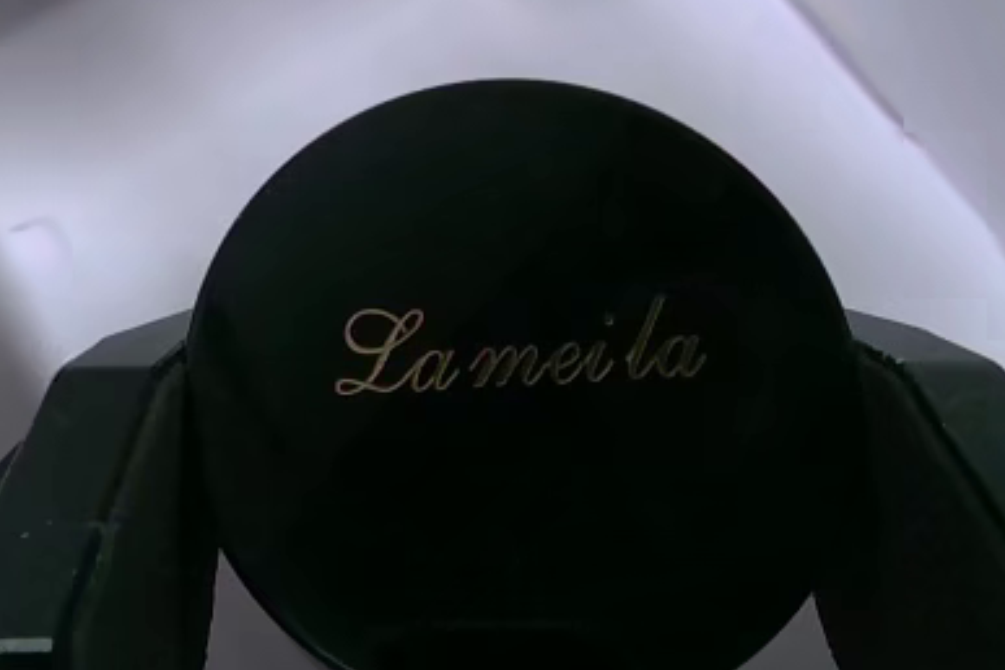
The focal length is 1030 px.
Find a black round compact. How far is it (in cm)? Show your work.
Position in the image: (523, 354)
Endpoints: (206, 485), (846, 325)
Size in the image = √((846 − 206)² + (485 − 325)²) = 660 px
True size ≈ 5.0 cm
Depth = focal length × true size / size in the image = 1030 × 5.0 / 660 = 7.8 cm
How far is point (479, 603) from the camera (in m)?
0.075
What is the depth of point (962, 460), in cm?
6.5
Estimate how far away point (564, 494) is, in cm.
7.6
